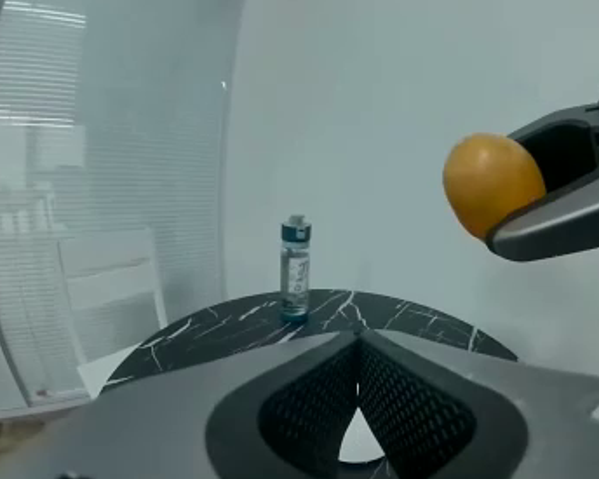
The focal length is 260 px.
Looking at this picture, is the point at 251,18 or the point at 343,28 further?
the point at 251,18

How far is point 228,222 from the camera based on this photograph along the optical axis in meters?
1.37

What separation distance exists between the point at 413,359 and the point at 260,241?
1178mm

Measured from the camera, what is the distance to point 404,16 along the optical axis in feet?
2.06

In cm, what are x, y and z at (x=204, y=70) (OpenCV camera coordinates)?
(-48.6, -77.3, 109.5)

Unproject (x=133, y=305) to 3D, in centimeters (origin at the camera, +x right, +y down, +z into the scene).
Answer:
(-64.2, 26.4, 98.1)

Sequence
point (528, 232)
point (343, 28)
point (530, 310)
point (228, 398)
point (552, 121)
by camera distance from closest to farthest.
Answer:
point (228, 398) < point (528, 232) < point (552, 121) < point (530, 310) < point (343, 28)

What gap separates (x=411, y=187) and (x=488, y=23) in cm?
55.5

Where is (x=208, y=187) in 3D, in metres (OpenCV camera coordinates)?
(-0.449, -0.243, 1.271)

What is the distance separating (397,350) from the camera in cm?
8.5

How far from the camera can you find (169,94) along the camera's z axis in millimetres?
1049

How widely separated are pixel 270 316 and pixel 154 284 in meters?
0.60

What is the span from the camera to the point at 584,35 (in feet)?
0.90

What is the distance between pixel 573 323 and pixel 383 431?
0.76 metres

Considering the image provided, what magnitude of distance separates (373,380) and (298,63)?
1.16 m

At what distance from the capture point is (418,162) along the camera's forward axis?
70.7cm

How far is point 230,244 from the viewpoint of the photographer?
138.6 centimetres

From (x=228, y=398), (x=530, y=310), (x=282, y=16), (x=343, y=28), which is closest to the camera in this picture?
(x=228, y=398)

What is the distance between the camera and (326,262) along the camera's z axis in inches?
39.86

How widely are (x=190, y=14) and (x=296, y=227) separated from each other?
1.19 m

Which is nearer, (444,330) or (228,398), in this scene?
(228,398)

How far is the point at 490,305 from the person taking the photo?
0.62 meters

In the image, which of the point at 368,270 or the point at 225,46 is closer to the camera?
the point at 368,270
